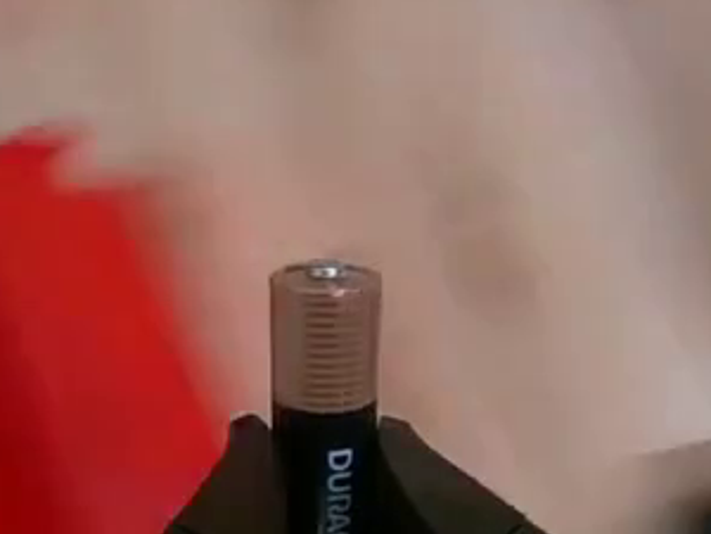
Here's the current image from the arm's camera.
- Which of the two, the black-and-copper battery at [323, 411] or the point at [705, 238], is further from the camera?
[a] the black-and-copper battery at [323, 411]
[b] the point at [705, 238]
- [b] the point at [705, 238]
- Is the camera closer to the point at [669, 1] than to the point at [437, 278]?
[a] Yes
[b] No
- [a] Yes
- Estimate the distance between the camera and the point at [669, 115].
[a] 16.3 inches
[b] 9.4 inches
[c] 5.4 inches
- [b] 9.4 inches
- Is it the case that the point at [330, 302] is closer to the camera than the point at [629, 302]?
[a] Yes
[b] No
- [a] Yes
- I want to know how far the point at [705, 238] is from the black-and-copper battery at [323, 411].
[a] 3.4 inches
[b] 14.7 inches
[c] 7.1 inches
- [c] 7.1 inches
